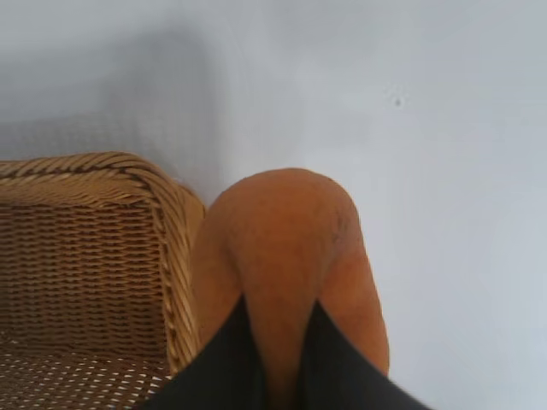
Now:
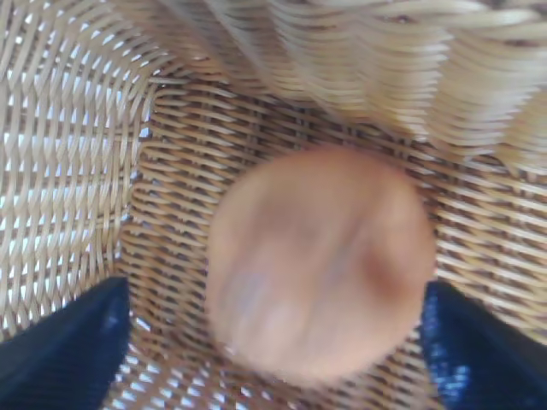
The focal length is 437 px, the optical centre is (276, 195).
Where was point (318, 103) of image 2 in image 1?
[36, 202]
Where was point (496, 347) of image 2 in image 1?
on the gripper
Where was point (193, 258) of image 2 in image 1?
[20, 296]
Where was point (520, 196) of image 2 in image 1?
[131, 214]
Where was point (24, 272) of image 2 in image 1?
out of view
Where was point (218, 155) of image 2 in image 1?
[12, 241]
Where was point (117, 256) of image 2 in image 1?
out of view
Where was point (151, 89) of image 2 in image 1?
out of view
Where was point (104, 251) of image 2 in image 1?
out of view
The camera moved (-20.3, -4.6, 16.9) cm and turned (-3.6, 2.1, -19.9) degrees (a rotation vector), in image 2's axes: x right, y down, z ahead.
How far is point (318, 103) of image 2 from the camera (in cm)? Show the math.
In image 1: (36, 202)
Lens distortion: small
With the camera's turn undone = (36, 202) rotated by (3.6, -2.1, 19.9) degrees = (30, 88)
Parallax in x = 30 - 318 = -288 px
Pixels from centre = 30 - 276 = -246 px
Depth = (focal length * move right - pixels from centre * move ahead) / parallax = (437 * (-20.3) - (-246) * 16.9) / (-288) = (-8871.1 - (-4157.4)) / (-288) = -4713.7 / (-288) = 16.4 cm
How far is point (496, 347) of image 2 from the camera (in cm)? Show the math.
In image 1: it moves with the camera, so can't triangulate
Depth: about 8.7 cm
